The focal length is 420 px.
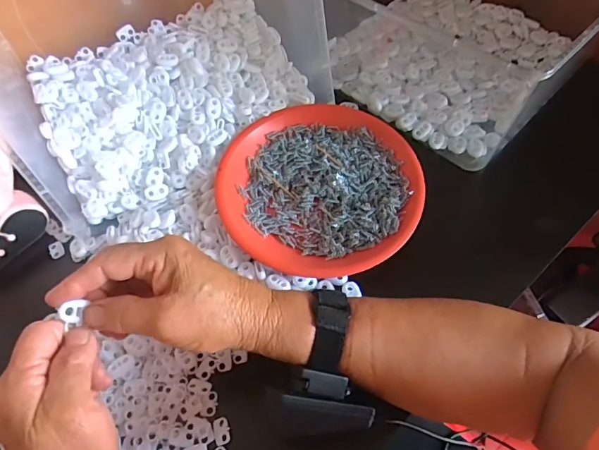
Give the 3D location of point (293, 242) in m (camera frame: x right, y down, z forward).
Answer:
(-0.006, 0.016, 0.400)

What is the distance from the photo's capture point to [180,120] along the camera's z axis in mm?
444

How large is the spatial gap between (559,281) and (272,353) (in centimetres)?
56.5

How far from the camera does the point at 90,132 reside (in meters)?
0.423

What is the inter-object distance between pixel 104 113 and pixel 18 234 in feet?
0.469

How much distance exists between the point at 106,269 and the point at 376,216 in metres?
0.234

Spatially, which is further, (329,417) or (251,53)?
(251,53)

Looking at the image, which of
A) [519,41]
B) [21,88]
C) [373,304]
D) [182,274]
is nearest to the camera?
[182,274]

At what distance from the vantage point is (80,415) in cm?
23.4

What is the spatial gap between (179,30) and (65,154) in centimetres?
17.8

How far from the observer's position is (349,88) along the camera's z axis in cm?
50.4

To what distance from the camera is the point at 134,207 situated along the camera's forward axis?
420 millimetres

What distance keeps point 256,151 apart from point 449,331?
0.853 ft

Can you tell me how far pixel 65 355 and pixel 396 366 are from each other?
0.674ft

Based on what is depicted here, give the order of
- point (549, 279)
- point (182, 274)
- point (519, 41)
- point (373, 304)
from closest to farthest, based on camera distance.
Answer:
point (182, 274) → point (373, 304) → point (519, 41) → point (549, 279)

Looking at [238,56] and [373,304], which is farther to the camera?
[238,56]

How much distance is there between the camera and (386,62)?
1.655 feet

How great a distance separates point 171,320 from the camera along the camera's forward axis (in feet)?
0.844

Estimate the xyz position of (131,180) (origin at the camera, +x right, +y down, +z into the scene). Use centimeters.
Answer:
(-16.7, -4.4, 42.3)

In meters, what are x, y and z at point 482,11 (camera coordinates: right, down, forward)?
(0.234, -0.273, 0.544)

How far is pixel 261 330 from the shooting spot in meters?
0.276

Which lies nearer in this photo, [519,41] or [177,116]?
[177,116]

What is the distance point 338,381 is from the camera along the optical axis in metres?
0.274
